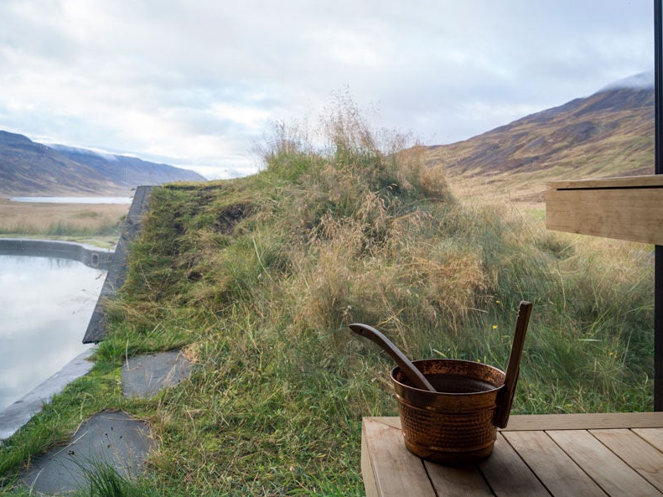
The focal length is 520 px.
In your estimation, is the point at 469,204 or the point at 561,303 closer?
the point at 561,303

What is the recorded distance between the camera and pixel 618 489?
761 millimetres

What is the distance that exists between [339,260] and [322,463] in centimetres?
82

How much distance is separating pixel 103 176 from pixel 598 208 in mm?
2031

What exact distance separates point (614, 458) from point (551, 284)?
127 cm

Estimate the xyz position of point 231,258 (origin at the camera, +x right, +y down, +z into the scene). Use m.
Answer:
(-0.46, 0.05, 2.44)

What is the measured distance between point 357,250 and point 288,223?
0.42 meters

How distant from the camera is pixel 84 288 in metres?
2.17

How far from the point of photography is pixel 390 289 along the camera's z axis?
203 centimetres

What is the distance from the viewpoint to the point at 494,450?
88 cm

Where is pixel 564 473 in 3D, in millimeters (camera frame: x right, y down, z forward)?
(367, 354, 804)

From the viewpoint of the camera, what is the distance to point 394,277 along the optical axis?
206cm

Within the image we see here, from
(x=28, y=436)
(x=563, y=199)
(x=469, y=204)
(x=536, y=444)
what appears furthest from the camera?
(x=469, y=204)

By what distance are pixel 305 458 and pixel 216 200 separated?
1.55m

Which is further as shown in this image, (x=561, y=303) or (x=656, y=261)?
(x=561, y=303)

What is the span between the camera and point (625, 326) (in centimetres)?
187

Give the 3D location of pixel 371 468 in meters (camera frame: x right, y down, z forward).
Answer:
(0.06, 0.35, 0.83)

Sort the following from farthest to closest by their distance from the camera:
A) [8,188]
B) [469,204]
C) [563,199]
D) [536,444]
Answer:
1. [469,204]
2. [8,188]
3. [536,444]
4. [563,199]

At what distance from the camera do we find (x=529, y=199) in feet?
7.40

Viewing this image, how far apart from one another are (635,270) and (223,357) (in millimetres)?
1575

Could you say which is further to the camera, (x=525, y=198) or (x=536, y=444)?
(x=525, y=198)

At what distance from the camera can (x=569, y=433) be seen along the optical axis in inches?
37.6

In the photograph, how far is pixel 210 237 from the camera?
103 inches
